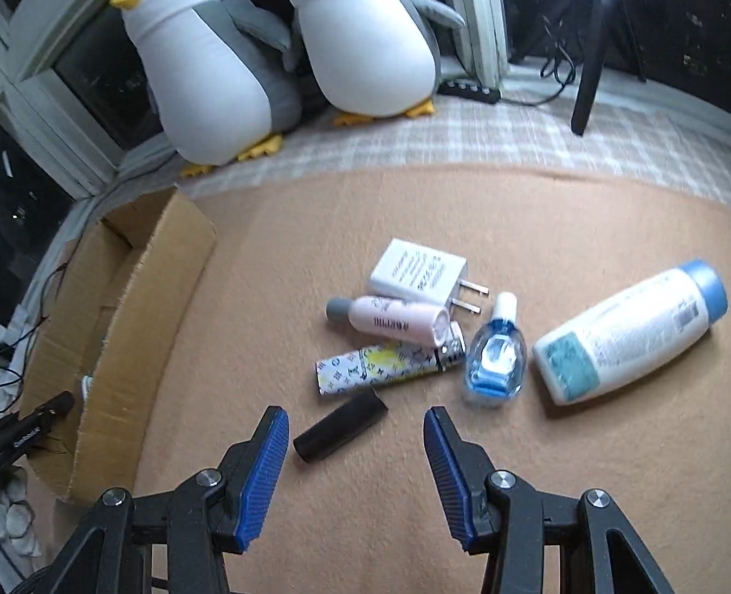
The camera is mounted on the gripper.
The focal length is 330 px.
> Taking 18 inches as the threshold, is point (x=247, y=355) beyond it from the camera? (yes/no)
no
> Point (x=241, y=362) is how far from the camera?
Estimated at 8.3 inches.
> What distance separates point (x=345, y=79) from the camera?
Somewhere near 10.5 inches.
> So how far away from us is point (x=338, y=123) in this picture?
It's about 12.8 inches away.
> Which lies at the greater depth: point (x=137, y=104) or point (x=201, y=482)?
Point (x=137, y=104) is deeper.
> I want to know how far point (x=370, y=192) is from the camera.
10.1 inches, roughly.
